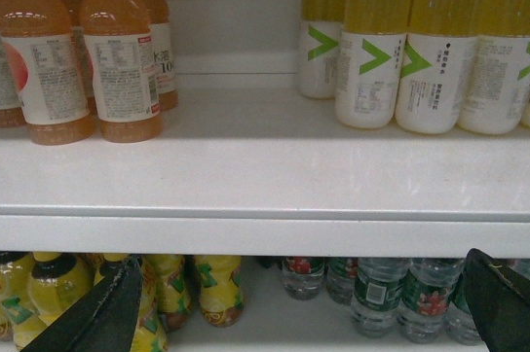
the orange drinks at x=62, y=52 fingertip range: 36.8 cm
